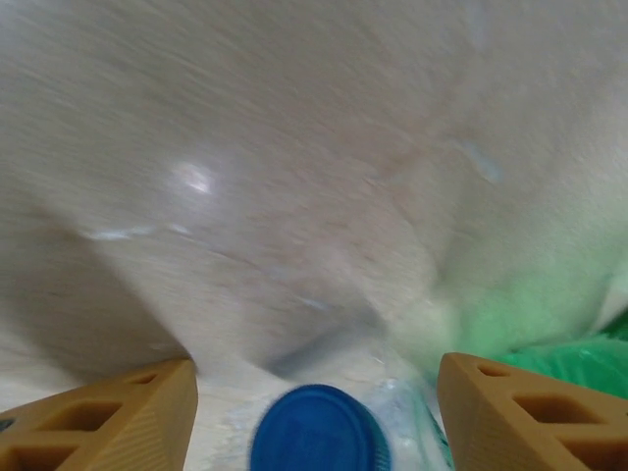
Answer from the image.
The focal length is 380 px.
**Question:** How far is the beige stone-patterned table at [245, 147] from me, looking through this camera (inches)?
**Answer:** In this image, the depth of the beige stone-patterned table at [245, 147] is roughly 2.2 in.

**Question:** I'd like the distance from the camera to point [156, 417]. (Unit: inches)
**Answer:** The camera's distance to point [156, 417] comes out to 2.8 in.

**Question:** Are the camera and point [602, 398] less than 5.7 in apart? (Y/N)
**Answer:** Y

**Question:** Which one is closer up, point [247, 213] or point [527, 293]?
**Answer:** Of point [247, 213] and point [527, 293], the camera is closer to point [247, 213].

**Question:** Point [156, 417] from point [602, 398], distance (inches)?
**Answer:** The straight-line distance between point [156, 417] and point [602, 398] is 3.2 in.

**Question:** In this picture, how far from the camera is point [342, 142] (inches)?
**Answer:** Relative to the camera, point [342, 142] sits at a depth of 2.4 in.

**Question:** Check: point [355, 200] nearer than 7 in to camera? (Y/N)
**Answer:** Y

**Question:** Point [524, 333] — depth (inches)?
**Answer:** The estimated depth of point [524, 333] from the camera is 5.9 in.

